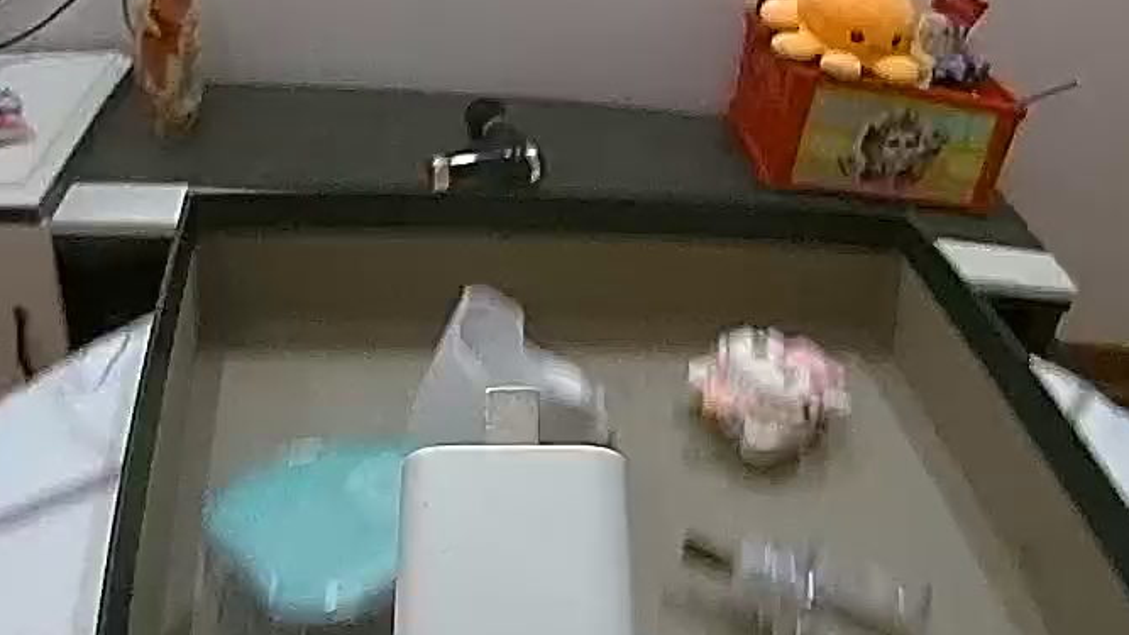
- Pulling the pink-and-white toy toward the side edge of the photo it's closest to: right or left?
Options: left | right
- right
- If this image were split down the middle into two tiles, which tile would lack the pink-and-white toy, right or left?
Options: right | left
- left
